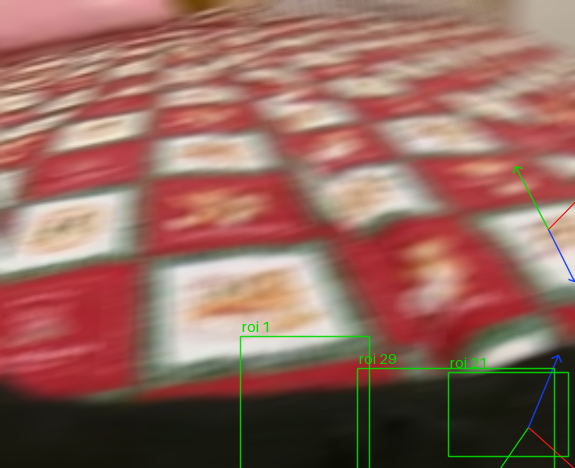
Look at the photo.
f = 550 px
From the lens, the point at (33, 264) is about 28.5cm away.
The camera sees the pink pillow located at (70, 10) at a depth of 124.6cm.
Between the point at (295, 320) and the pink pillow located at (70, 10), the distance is 130.6cm.
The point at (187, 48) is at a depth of 94.3cm.
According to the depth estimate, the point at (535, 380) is 16.4cm from the camera.
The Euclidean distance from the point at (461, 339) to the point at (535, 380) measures 4.3cm.
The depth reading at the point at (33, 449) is 13.9cm.
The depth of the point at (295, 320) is 22.7cm.
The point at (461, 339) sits 20.4cm from the camera.
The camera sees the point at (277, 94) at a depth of 57.4cm.
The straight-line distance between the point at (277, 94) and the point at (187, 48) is 44.5cm.
